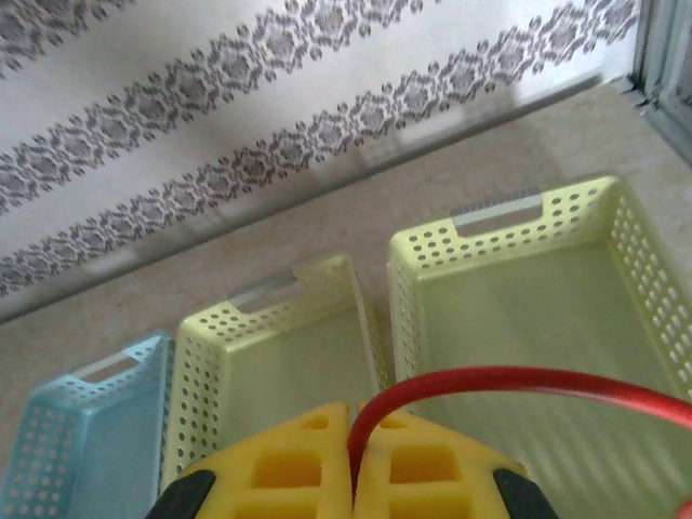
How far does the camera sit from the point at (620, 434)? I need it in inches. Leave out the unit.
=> 12.7
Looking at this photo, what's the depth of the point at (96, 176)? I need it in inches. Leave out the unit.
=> 22.7
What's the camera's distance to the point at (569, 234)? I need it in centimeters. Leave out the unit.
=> 40.6
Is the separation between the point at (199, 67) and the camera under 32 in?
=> Yep.
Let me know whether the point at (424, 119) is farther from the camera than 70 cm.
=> Nope.
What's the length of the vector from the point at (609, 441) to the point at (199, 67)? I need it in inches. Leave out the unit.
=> 21.1
